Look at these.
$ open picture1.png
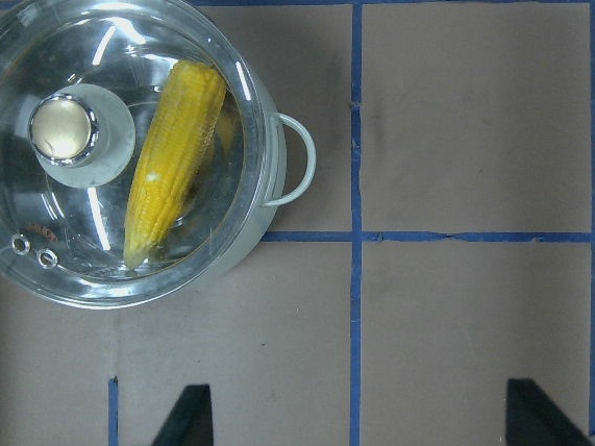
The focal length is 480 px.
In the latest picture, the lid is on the left.
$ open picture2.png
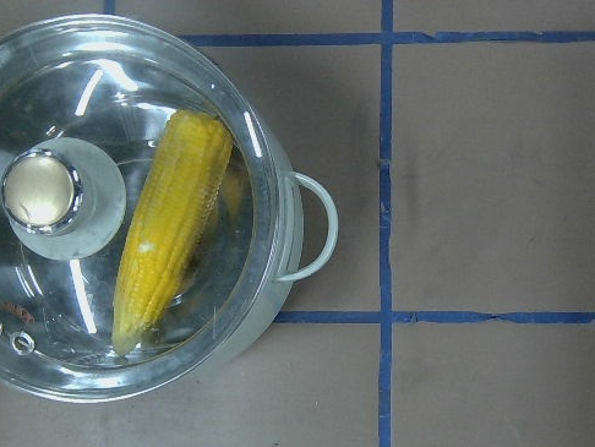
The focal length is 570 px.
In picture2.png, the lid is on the left.
